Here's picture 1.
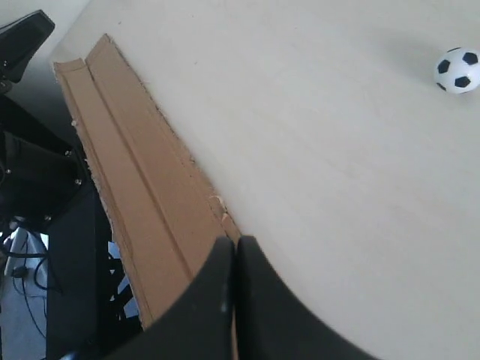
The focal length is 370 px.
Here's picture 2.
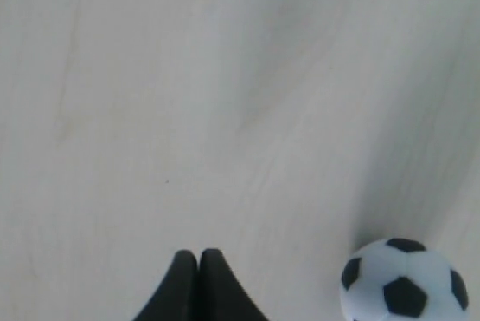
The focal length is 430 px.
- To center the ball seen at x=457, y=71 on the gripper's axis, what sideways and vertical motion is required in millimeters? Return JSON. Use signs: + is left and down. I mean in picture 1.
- {"left_mm": -168, "down_mm": -39}
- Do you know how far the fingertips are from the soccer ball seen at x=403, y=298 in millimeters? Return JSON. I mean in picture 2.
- {"result_mm": 56}
